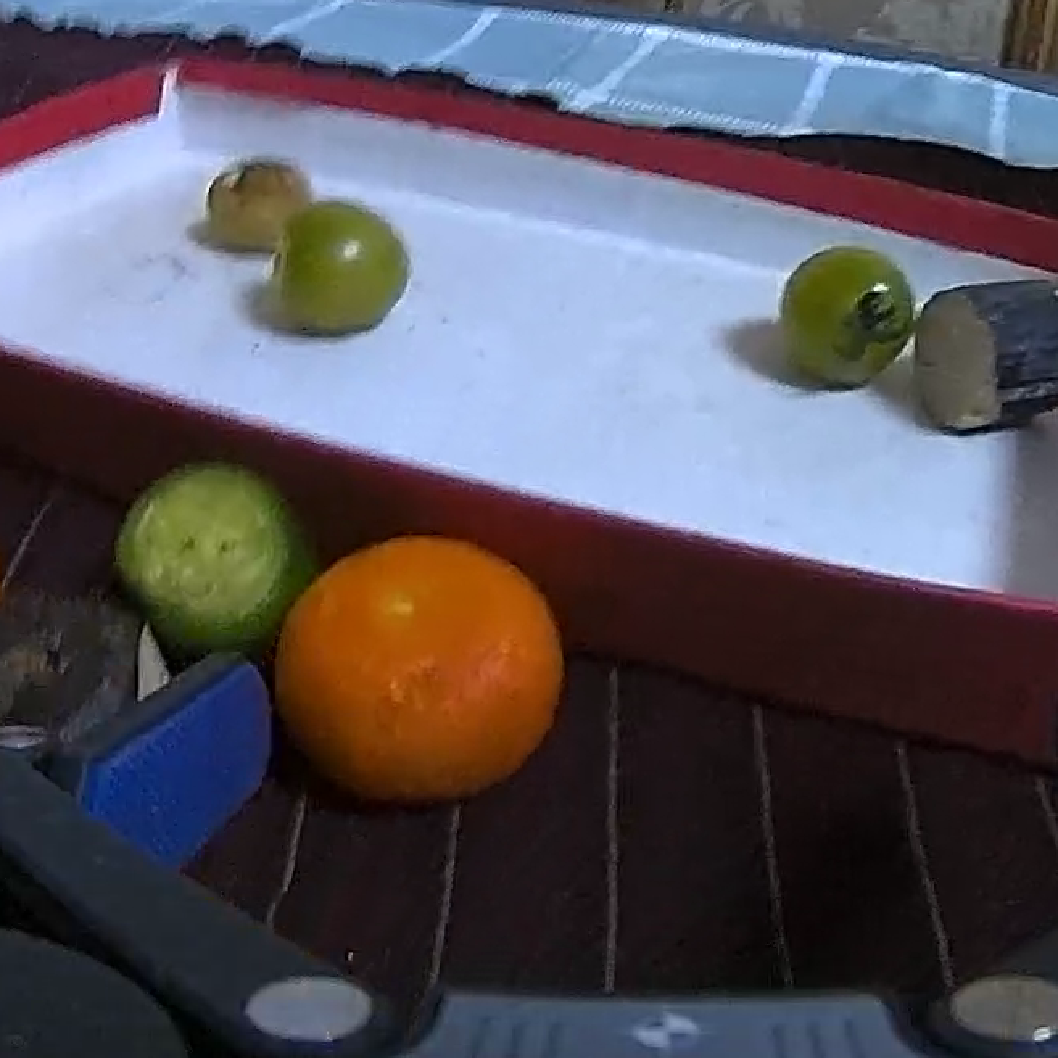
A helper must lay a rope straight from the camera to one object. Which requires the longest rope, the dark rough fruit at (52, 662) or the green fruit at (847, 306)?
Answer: the green fruit
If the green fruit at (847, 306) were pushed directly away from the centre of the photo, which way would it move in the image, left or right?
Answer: right
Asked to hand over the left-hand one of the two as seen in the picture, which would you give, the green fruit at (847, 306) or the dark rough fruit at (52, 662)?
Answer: the dark rough fruit
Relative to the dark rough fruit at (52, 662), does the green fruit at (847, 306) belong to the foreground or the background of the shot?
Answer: the background
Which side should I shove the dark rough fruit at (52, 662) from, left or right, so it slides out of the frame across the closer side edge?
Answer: right
